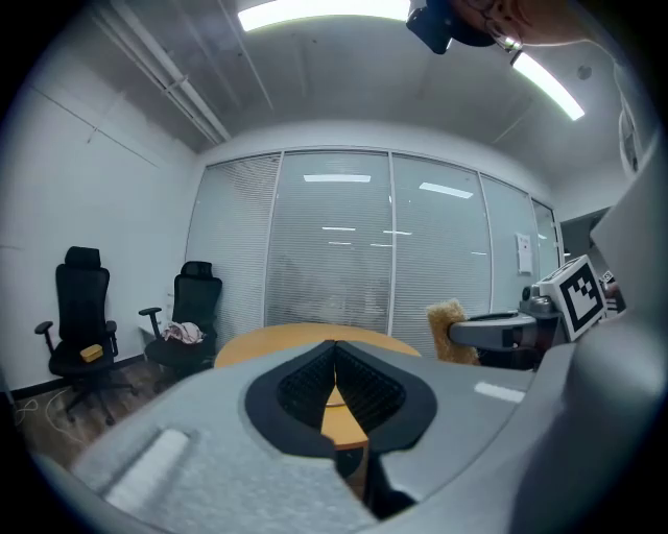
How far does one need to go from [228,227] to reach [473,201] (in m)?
2.617

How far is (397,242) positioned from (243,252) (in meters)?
1.426

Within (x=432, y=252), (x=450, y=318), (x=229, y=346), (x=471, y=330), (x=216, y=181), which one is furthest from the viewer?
(x=216, y=181)

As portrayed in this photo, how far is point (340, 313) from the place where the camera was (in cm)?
128.9

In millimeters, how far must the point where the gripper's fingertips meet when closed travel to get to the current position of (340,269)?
1216

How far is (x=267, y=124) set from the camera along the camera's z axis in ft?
4.987

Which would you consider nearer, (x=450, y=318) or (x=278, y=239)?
(x=450, y=318)

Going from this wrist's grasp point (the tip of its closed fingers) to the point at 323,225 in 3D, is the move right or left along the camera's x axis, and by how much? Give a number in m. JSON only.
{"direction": "left", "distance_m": 0.106}

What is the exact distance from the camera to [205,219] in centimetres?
147.4

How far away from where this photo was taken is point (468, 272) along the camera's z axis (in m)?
1.236

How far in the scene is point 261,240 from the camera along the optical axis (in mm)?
1399

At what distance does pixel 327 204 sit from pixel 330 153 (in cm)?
61.1

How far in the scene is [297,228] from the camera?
1.389m

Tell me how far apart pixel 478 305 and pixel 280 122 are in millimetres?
3027

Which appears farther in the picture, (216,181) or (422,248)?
(216,181)

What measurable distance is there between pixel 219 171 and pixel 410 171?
2.196 meters

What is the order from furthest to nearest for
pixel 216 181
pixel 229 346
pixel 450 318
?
1. pixel 216 181
2. pixel 229 346
3. pixel 450 318

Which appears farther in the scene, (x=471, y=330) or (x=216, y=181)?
(x=216, y=181)

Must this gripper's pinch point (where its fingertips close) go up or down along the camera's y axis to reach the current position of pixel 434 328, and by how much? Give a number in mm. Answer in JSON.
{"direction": "down", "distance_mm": 29}

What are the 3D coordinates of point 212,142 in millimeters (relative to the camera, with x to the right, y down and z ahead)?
(-1656, -1660, 1497)

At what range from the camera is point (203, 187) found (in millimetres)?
1521

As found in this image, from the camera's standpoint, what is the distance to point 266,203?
143.0 centimetres

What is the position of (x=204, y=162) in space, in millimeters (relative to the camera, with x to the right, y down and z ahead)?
(-1750, -1373, 1536)

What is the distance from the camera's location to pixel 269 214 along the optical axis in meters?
1.415

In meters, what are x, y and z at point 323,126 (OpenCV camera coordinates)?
(-0.127, -1.580, 1.470)

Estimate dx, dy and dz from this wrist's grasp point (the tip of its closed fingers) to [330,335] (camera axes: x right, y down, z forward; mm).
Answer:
(-33, 420, 875)

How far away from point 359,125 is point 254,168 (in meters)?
1.289
